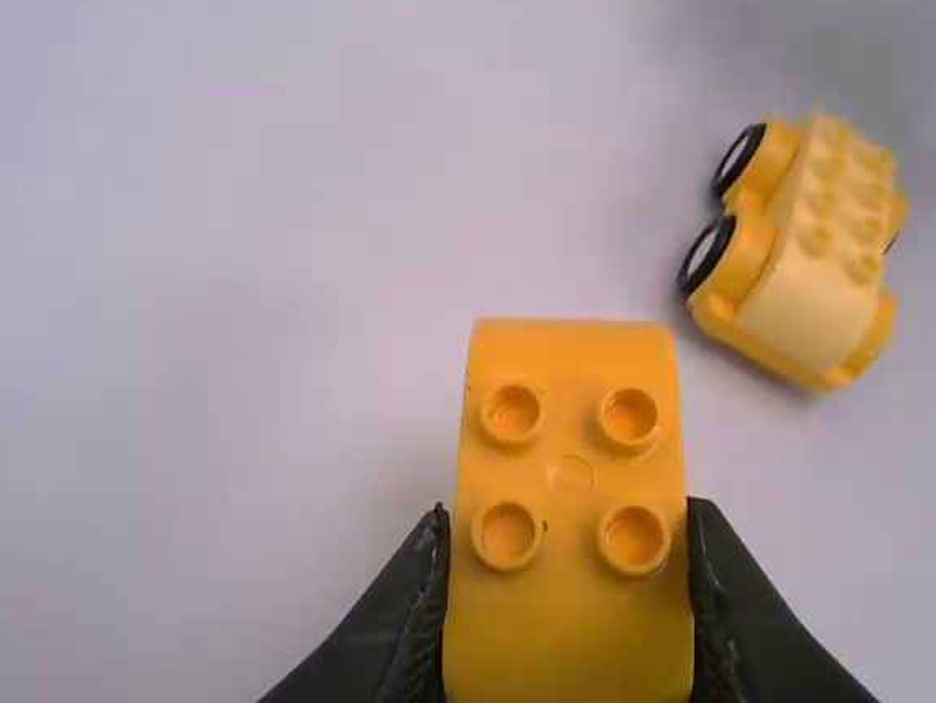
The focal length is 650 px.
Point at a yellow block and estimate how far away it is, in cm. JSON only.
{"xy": [568, 611], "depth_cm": 8.0}
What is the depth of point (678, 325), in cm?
20.4
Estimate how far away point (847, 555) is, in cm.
18.8
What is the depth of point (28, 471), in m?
0.13
